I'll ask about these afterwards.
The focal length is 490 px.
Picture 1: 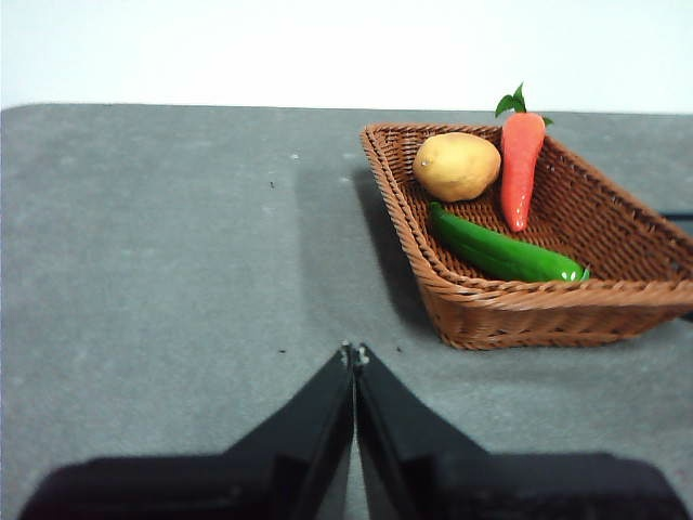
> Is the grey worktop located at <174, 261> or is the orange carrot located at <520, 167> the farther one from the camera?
orange carrot
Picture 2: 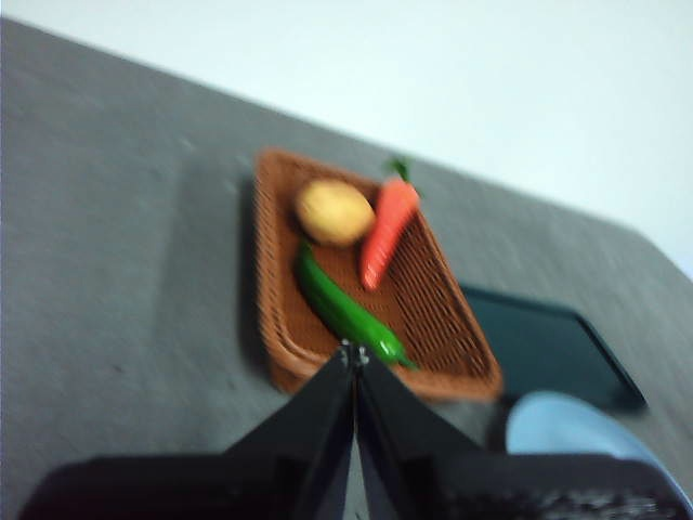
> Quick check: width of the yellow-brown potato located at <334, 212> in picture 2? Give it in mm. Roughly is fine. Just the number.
79
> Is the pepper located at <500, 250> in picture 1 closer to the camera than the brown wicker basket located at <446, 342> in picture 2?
yes
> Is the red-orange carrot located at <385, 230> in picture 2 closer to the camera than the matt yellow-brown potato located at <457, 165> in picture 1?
no
